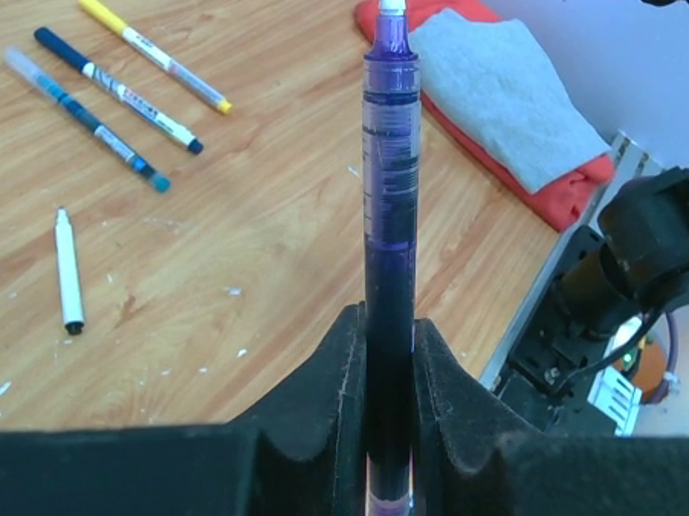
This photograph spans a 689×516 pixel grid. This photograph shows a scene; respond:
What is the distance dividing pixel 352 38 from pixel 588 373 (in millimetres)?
388

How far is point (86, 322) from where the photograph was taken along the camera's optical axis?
35.1 centimetres

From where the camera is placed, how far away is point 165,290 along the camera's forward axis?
14.92 inches

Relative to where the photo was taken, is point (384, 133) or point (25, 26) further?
point (25, 26)

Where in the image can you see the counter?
(248,248)

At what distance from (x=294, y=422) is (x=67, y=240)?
32.7cm

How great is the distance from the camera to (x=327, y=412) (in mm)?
86

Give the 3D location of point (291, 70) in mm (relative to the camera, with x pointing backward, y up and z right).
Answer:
(-535, 167, -47)

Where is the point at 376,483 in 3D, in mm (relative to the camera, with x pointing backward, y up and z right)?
(-126, -47, 7)

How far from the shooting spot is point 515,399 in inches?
17.13

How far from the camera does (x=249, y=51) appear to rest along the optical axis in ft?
1.730

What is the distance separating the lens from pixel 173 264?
0.390 m

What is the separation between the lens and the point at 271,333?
0.390m

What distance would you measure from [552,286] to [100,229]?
35.2 cm

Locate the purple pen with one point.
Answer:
[388, 171]

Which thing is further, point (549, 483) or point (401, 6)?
point (401, 6)

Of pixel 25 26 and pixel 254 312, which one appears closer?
pixel 254 312

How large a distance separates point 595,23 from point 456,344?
1.428 feet

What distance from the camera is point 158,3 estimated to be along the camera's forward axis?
1.687 ft
